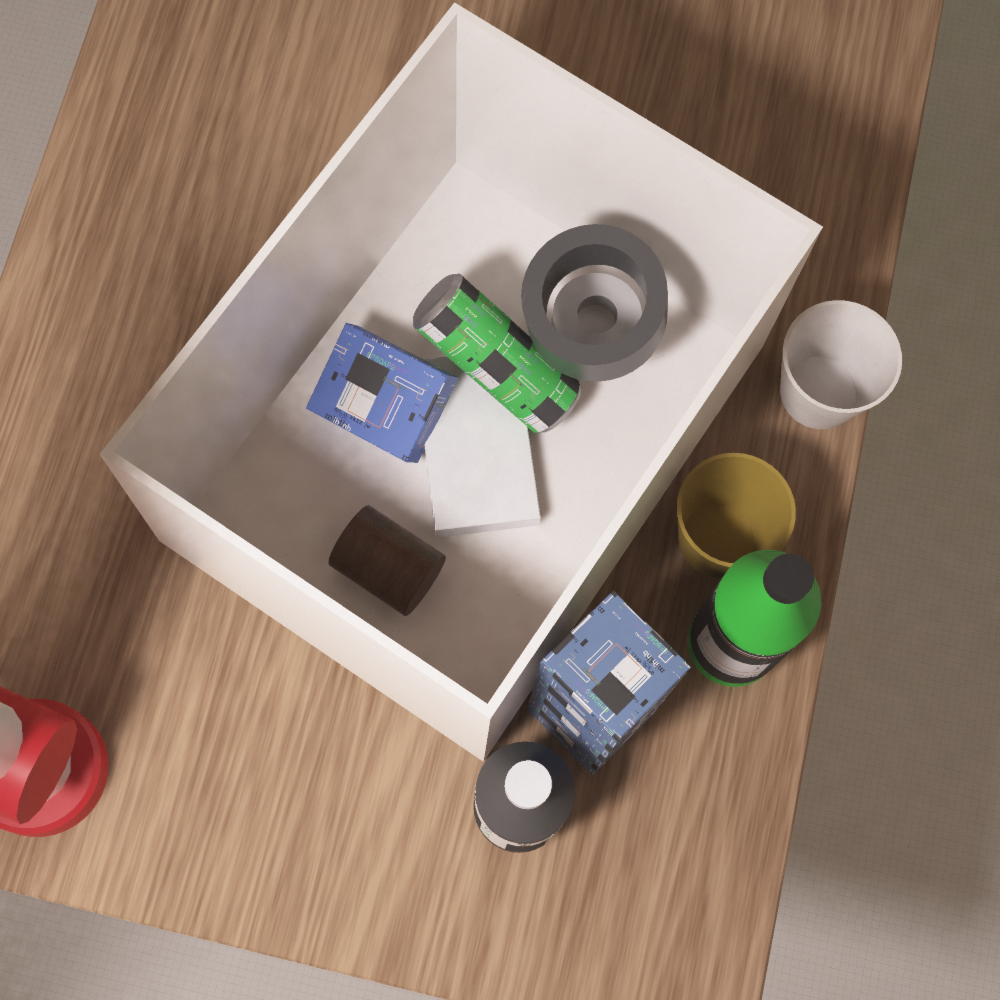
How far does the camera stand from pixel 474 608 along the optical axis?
4.040 ft

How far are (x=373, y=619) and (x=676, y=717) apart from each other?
0.787 feet

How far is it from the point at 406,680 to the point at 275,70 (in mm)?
571

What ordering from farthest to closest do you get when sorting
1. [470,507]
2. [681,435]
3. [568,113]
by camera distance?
[470,507]
[568,113]
[681,435]

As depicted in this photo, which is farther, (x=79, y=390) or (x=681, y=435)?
(x=79, y=390)

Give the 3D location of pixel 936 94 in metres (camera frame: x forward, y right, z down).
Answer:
(2.309, 0.622, -0.578)

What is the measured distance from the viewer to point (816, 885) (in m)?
2.000

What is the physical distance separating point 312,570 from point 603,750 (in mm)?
285

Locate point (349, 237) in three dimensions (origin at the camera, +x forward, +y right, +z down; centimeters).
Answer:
(120.2, -11.2, -19.5)

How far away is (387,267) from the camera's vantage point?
1307mm

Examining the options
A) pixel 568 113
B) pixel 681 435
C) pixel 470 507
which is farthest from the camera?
pixel 470 507

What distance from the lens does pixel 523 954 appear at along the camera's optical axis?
1.166m

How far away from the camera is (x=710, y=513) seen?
125.6 centimetres

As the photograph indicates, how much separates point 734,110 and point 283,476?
1.602 ft

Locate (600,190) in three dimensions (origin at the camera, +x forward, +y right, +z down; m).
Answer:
(1.223, 0.076, -0.234)

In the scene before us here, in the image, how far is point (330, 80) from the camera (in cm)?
135.5

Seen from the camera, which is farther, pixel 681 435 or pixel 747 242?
pixel 747 242

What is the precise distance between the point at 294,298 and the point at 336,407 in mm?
103

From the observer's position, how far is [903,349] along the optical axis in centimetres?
220.0

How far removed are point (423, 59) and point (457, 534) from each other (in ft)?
1.162

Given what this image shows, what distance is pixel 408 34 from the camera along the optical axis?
4.492 feet

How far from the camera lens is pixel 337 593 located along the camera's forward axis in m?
1.232

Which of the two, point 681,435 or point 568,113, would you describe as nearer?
point 681,435
